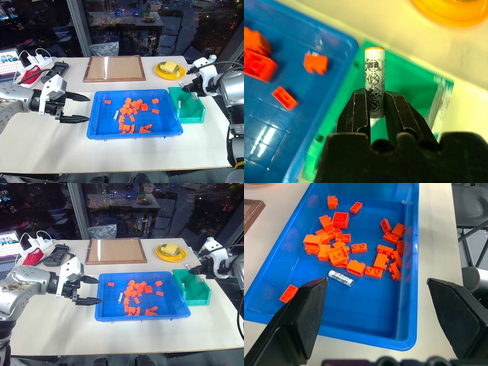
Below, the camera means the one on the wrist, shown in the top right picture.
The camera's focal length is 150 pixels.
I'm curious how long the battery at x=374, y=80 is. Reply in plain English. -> Taking its longest dimension, the battery at x=374, y=80 measures about 4.9 centimetres.
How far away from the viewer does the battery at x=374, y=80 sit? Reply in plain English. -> Measured from the camera, the battery at x=374, y=80 is 10.1 centimetres away.
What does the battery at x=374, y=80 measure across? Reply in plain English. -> The battery at x=374, y=80 measures 1.3 centimetres across.
